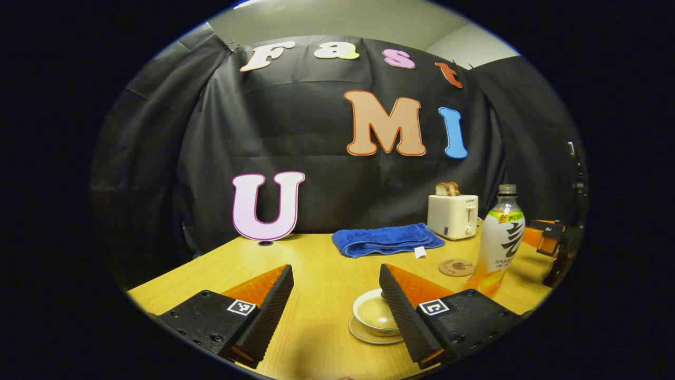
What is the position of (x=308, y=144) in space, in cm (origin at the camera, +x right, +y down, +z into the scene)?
(-11.9, -21.9, 65.8)

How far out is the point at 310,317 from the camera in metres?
0.18

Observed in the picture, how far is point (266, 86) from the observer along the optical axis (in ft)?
1.99

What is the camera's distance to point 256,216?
664 millimetres

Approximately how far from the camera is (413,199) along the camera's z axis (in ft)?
2.35

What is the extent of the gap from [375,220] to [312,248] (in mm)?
333

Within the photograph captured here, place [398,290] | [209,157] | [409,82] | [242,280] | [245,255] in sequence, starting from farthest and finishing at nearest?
1. [409,82]
2. [209,157]
3. [245,255]
4. [242,280]
5. [398,290]

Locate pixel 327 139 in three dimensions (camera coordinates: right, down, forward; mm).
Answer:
(-41, -244, 652)

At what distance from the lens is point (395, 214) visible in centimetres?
72.2

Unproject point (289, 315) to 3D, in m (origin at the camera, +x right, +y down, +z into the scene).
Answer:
(-0.073, 0.211, 0.182)

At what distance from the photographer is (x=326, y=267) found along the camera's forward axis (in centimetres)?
38.0

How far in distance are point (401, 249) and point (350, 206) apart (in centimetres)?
31.8

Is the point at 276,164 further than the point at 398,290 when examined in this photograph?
Yes

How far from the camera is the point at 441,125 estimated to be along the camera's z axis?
68.0 centimetres

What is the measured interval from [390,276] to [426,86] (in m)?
1.01

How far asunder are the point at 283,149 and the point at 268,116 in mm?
197

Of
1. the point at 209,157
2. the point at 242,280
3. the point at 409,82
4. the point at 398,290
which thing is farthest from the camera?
the point at 409,82

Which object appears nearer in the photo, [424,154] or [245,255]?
[245,255]

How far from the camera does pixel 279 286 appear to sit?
10.0 centimetres

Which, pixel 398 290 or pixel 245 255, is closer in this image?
pixel 398 290

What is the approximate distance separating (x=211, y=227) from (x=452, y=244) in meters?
0.94

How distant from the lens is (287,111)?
0.63 m

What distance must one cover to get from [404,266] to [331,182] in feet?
1.50
